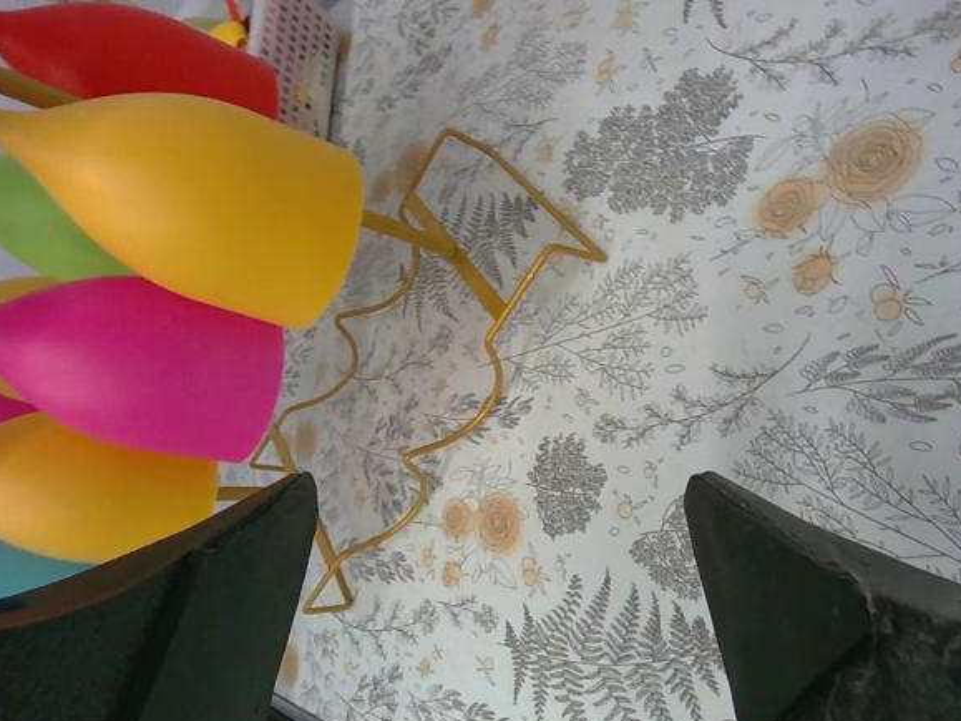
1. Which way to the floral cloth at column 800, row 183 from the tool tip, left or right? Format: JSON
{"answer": "right"}
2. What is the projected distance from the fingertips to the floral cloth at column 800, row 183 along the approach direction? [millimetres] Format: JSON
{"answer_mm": 208}
